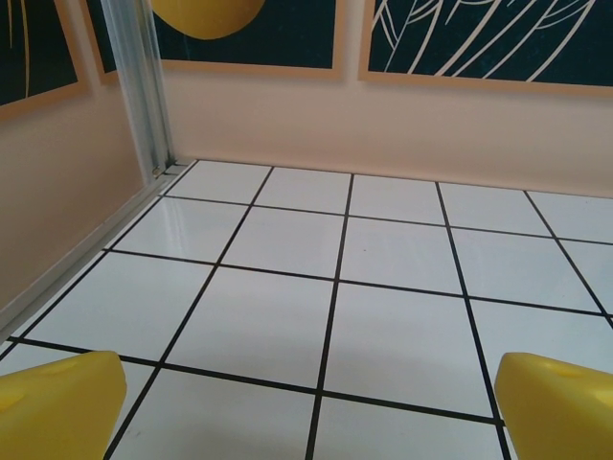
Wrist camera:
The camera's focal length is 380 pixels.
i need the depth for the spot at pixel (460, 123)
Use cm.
Somewhere near 45 cm.
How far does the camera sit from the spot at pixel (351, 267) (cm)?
About 32 cm from the camera.
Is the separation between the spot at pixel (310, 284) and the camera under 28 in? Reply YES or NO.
YES
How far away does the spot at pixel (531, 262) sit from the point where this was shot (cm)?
Estimated at 33 cm.
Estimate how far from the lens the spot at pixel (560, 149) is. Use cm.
44 cm or so.
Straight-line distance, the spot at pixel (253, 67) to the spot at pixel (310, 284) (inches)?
That's roughly 12 in.
